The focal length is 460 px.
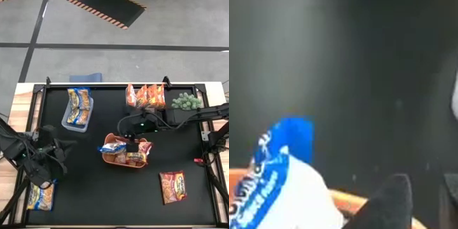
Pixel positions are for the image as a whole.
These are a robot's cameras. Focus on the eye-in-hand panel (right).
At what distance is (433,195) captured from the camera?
331 mm

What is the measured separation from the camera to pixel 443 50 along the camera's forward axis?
408 mm

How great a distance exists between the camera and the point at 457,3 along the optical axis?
441 mm

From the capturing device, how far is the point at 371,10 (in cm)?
42.5

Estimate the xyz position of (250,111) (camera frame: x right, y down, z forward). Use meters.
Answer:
(-0.069, -0.002, 0.355)

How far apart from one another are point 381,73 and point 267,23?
0.107 meters

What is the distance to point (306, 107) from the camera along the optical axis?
0.362 meters

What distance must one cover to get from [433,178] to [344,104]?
0.091 meters

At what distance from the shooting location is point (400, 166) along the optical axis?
0.342 metres

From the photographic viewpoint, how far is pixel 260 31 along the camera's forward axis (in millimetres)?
398

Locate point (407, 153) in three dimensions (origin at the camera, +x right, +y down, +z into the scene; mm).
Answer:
(50, 30, 347)

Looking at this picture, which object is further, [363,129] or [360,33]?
[360,33]

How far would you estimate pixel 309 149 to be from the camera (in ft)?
0.776

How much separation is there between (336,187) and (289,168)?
0.115m

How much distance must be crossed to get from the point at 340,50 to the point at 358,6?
0.056 metres

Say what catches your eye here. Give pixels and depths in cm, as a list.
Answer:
- blue-and-yellow packet (264, 221): 20.0 cm

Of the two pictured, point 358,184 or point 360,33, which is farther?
point 360,33

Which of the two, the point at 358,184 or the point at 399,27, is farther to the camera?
the point at 399,27
